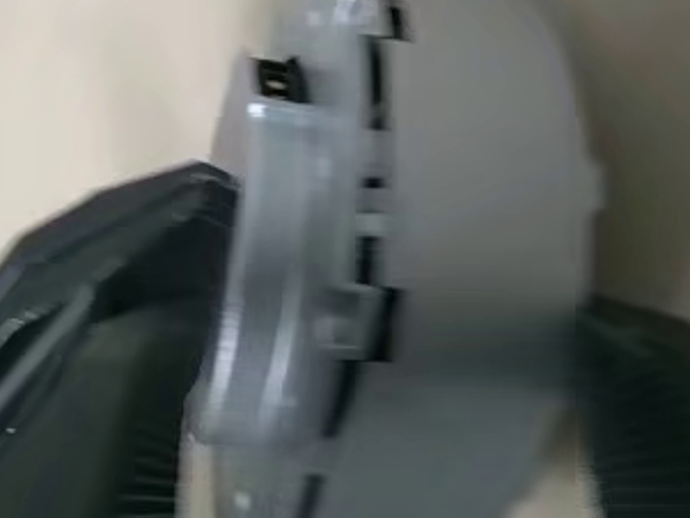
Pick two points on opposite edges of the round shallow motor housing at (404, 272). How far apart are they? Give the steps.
Actual size ~ 3.7 cm
Opposite edges: (229, 257), (587, 288)
Size in pixels = sqrt((587 - 229)**2 + (288 - 257)**2) = 359 px
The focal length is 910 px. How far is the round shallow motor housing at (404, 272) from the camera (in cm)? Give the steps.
Distance from the camera = focal length * actual size / size in pixels = 910 * 3.7 / 359 = 9.4 cm
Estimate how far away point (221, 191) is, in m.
0.109
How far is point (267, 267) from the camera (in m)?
0.095
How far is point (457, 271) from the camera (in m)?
0.089
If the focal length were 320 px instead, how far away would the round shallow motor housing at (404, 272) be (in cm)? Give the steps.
Distance from the camera = focal length * actual size / size in pixels = 320 * 3.7 / 359 = 3.3 cm
